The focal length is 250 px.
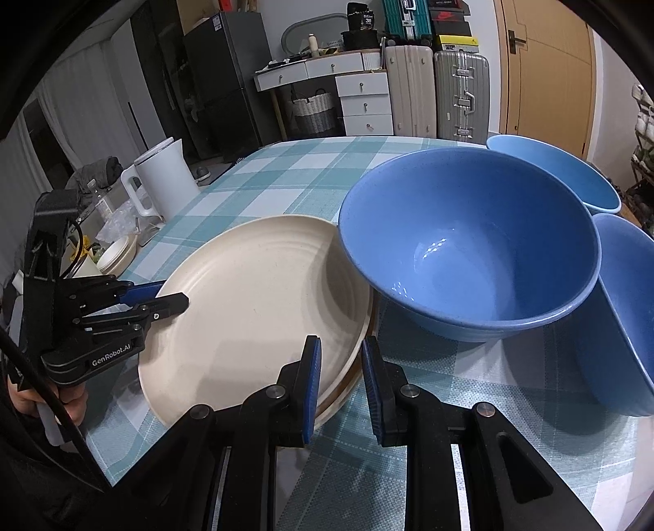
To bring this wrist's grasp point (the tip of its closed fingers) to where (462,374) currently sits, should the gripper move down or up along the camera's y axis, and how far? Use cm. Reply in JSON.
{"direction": "down", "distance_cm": 3.1}

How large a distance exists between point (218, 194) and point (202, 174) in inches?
83.80

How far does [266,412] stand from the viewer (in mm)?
68

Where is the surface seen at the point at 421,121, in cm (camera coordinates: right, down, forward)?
(59.6, -116.6, 150.1)

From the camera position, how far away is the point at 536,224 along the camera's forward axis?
165 millimetres

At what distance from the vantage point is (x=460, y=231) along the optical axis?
217 millimetres

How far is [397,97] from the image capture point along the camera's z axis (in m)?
1.414

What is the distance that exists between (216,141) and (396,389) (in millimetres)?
2874

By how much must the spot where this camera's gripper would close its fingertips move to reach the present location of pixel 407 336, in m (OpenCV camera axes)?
(0.051, 0.007, 0.056)

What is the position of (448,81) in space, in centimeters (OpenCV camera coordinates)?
(73.4, -134.5, 117.0)

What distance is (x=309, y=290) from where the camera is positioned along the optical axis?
21.3 cm

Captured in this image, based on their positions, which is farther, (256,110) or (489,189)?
(256,110)

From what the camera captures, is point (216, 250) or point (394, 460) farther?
point (216, 250)

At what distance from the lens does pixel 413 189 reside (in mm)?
203

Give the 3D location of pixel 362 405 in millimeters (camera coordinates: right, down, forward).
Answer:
(15, 87, 158)

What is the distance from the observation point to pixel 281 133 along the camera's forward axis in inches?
81.09

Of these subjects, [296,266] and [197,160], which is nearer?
[296,266]

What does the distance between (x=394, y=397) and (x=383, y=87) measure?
1.956 meters

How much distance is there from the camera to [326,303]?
0.197 m

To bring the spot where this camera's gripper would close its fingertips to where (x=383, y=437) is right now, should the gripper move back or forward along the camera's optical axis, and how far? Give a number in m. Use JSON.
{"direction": "back", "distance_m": 0.062}

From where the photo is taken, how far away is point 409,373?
167 millimetres

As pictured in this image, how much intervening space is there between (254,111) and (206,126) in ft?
2.347

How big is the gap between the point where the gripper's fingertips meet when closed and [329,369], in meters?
0.035

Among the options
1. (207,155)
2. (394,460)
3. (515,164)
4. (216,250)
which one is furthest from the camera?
(207,155)

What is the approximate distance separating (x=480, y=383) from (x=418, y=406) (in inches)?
4.41

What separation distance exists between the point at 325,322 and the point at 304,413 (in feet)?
0.374

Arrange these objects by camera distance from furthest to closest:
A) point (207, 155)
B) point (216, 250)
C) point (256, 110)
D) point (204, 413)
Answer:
point (207, 155), point (256, 110), point (216, 250), point (204, 413)
